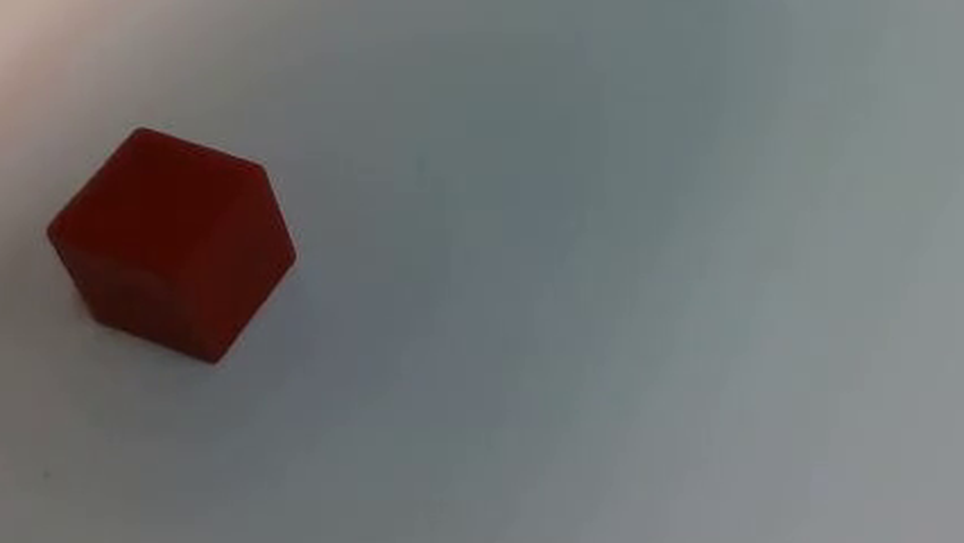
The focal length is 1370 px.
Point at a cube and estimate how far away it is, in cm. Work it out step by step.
Location: (175, 240)
Edges: (94, 179), (260, 304)
Span in pixels = √((260 − 94)² + (304 − 179)²) = 208 px
Actual span ≈ 6.7 cm
Depth = focal length × actual span ÷ span in pixels = 1370 × 6.7 ÷ 208 = 44.1 cm
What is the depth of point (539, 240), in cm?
49.3
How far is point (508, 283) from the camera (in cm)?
48.0
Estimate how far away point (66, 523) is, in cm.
42.5
